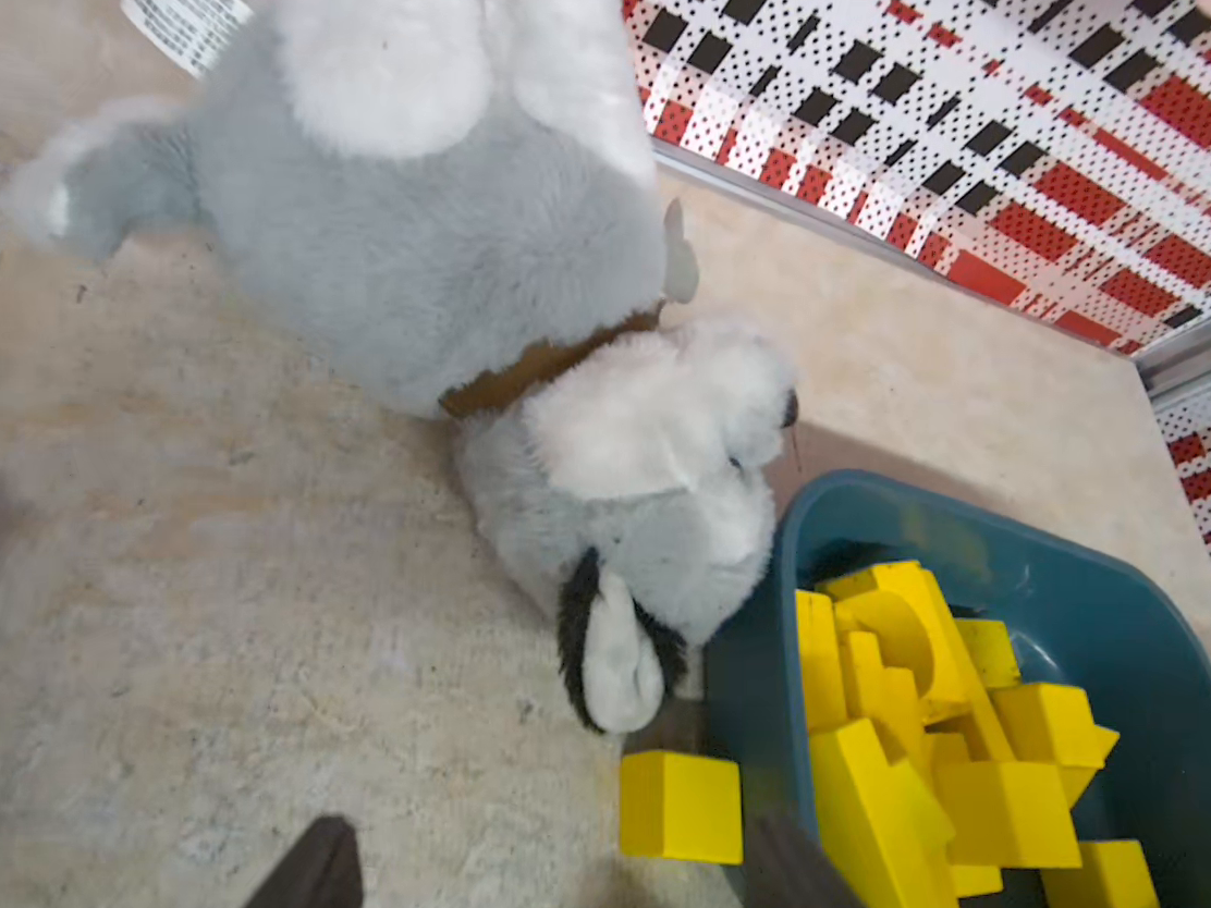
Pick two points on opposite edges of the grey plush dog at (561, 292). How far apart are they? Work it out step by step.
Actual size: about 19.4 cm
Edge pixels: (252, 19), (759, 467)
Size in the image = sqrt((759 - 252)^2 + (467 - 19)^2) = 677 px
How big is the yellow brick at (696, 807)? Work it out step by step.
Actual size: about 4.0 cm
Edge pixels: (620, 805), (739, 809)
Size in the image = sqrt((739 - 620)^2 + (809 - 805)^2) = 119 px
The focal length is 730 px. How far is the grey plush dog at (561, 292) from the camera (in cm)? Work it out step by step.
Distance = focal length * actual size / size in the image = 730 * 19.4 / 677 = 20.9 cm
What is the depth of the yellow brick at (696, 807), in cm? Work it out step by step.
Distance = focal length * actual size / size in the image = 730 * 4.0 / 119 = 24.5 cm
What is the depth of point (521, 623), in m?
0.272
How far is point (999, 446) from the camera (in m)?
0.455
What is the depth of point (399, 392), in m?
0.241
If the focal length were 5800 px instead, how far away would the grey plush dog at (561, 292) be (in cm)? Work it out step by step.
Distance = focal length * actual size / size in the image = 5800 * 19.4 / 677 = 166.2 cm
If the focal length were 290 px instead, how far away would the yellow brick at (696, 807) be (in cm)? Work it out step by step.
Distance = focal length * actual size / size in the image = 290 * 4.0 / 119 = 9.7 cm
